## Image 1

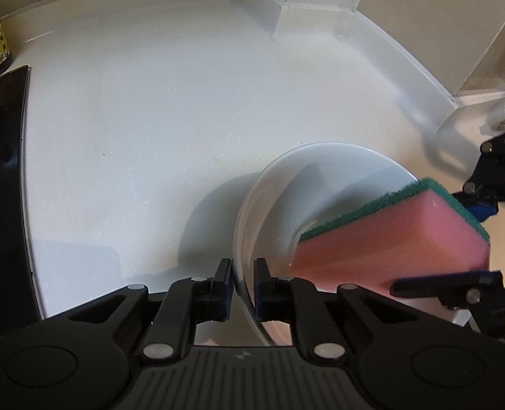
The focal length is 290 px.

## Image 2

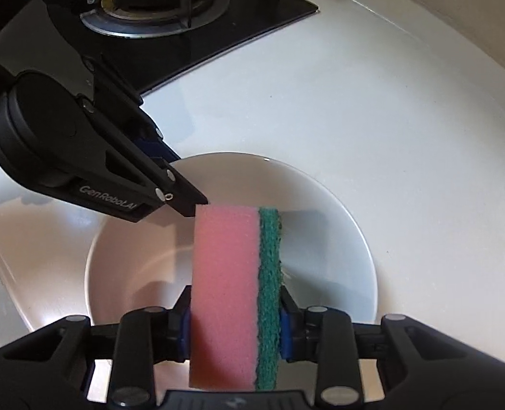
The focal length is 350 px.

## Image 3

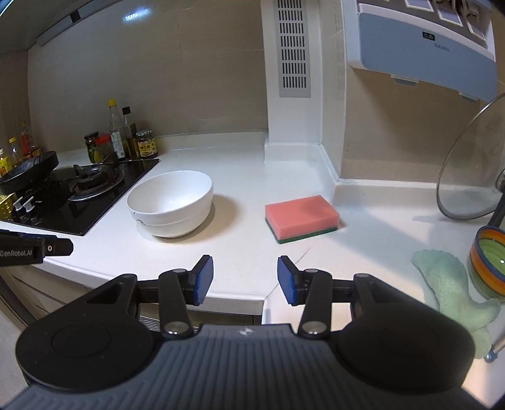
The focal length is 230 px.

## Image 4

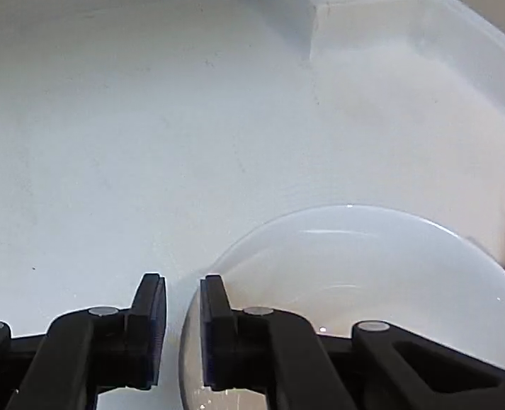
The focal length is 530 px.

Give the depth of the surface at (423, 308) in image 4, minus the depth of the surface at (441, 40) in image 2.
-22.7 cm
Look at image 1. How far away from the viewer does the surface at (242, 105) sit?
29.4 cm
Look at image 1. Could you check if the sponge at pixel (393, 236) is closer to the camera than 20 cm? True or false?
True
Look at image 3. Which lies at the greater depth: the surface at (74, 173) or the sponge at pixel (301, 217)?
The surface at (74, 173)
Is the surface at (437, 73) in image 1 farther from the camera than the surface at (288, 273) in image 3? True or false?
True
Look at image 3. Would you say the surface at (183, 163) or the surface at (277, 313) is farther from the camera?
The surface at (183, 163)
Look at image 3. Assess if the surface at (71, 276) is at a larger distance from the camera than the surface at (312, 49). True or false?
False
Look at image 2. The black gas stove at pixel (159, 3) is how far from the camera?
38.1 cm
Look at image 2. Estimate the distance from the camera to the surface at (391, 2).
45.2 cm
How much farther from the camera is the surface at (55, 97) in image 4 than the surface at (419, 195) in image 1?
28.1 cm
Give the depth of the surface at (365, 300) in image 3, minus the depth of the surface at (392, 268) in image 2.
-20.8 cm
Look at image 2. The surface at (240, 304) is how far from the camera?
11.5 cm
